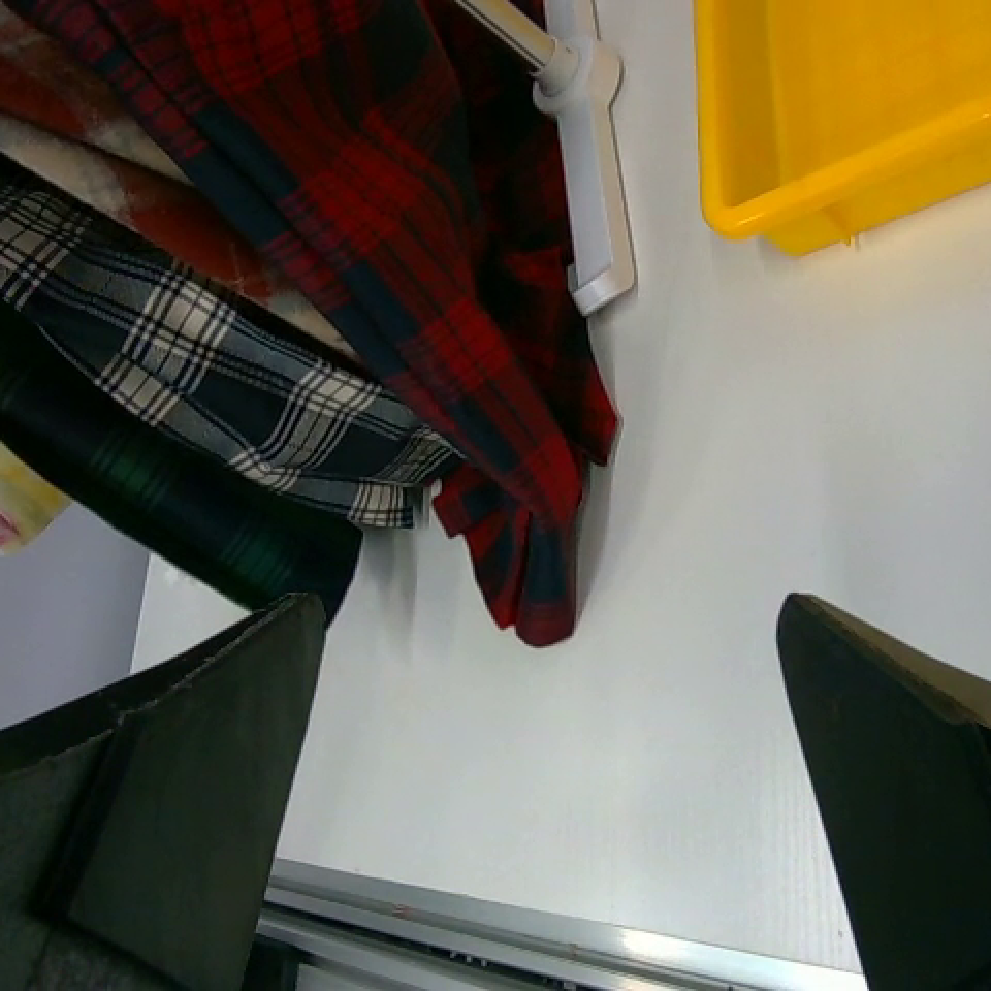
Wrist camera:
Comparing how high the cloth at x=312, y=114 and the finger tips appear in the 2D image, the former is higher.
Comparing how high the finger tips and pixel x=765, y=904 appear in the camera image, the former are higher.
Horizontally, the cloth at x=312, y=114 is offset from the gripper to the left.
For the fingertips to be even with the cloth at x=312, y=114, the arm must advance 27.7 centimetres.
